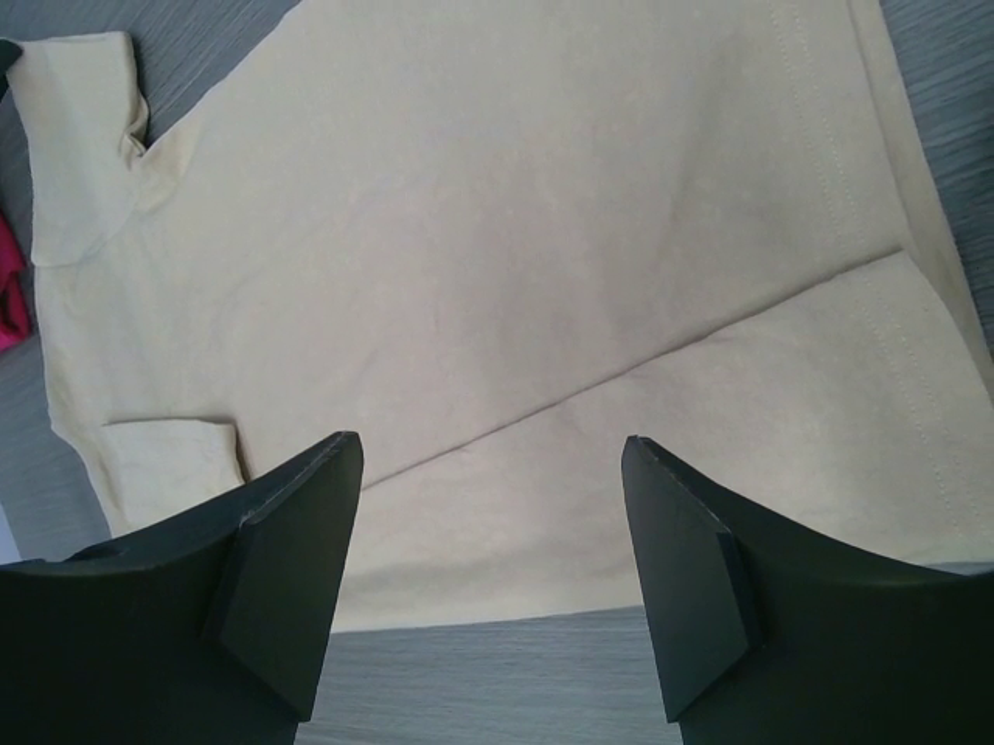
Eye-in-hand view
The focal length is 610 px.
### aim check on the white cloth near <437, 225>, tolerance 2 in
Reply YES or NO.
NO

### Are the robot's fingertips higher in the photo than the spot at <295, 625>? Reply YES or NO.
YES.

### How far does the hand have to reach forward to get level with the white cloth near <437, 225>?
I'd say 17.1 cm.

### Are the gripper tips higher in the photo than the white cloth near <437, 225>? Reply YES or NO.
NO.

